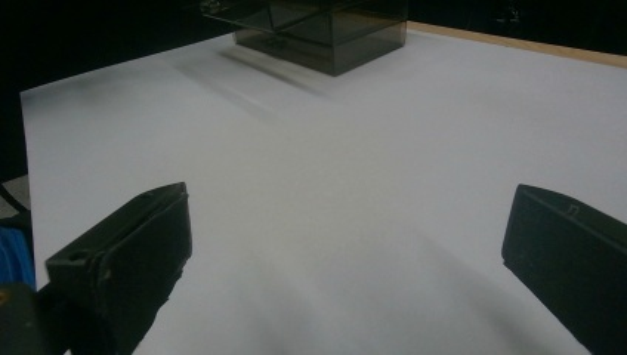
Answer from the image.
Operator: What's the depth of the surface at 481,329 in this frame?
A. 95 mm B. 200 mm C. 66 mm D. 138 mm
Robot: D
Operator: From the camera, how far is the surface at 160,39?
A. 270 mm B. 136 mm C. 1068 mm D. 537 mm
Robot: D
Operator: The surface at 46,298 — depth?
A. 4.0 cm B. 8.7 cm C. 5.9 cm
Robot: C
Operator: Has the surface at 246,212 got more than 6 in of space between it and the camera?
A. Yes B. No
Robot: A
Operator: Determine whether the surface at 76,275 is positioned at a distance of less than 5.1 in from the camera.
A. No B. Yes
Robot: B
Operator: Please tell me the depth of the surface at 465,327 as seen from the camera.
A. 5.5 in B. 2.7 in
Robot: A
